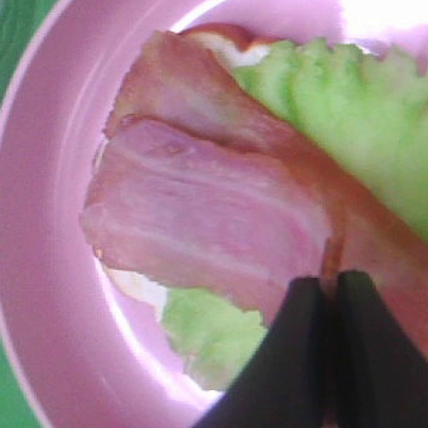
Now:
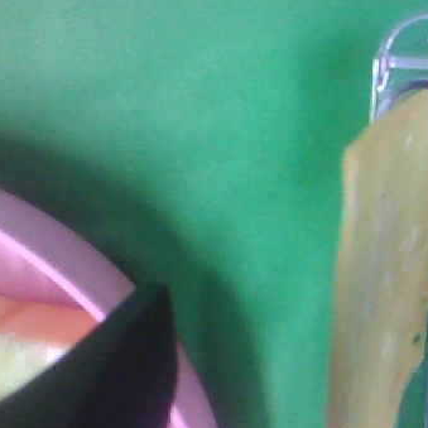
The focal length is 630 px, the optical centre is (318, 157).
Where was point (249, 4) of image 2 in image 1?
out of view
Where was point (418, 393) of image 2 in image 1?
out of view
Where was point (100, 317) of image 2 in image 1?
on the gripper
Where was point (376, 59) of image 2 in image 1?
out of view
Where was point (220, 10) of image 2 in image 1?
out of view
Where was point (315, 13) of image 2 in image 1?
out of view
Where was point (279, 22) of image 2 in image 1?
out of view
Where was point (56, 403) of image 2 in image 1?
on the gripper
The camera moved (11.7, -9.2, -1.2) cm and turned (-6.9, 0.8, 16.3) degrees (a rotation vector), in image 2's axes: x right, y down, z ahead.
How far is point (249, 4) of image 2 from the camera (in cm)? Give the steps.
Same point in image 1: out of view, so can't triangulate
Estimated depth ≈ 17.1 cm
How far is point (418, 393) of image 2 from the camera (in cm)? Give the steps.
Same point in image 1: out of view, so can't triangulate
Estimated depth ≈ 18.8 cm
